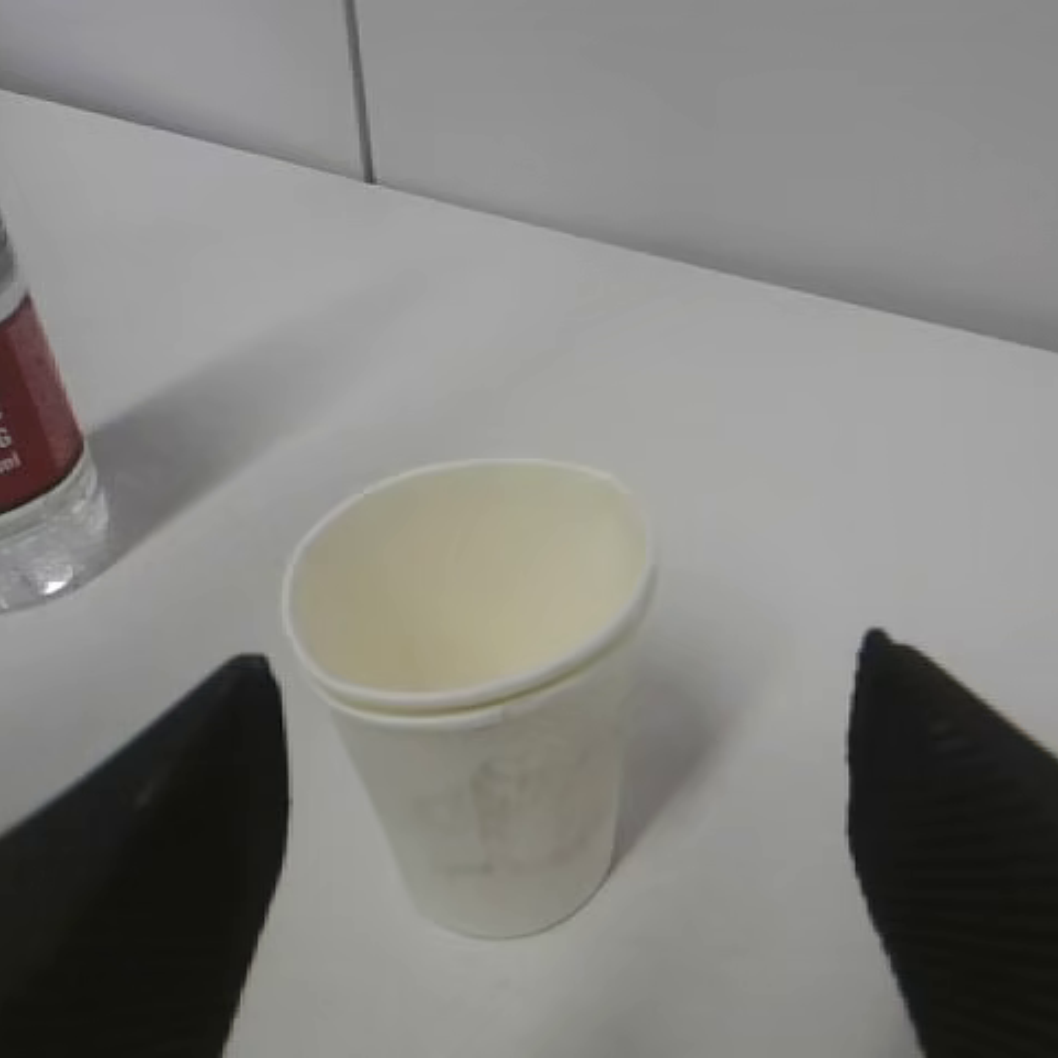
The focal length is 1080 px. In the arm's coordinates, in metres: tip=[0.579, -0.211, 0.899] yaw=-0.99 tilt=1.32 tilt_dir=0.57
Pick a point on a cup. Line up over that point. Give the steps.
Cup: at (466, 605)
Spot straight below the gripper: below the image
Offset right in the image ≈ -0.018 m
Offset up in the image ≈ 0.105 m
Image right, in the arm's axes = (cos(yaw), sin(yaw)) = (cos(-0.99), sin(-0.99)) = (0.549, -0.836)
Image up, in the arm's axes = (-sin(yaw), cos(yaw)) = (0.836, 0.549)
Move = offset right × image right + offset up × image up = -0.018 × (0.549, -0.836) + 0.105 × (0.836, 0.549) = (0.078, 0.073) m
Target = tip + move = (0.579, -0.211) + (0.078, 0.073) = (0.657, -0.138) m
Distance to move = √(0.078² + 0.073²) = 0.107 m
Lined up already (within 0.02 m)? 0.107 ≥ 0.02, so no
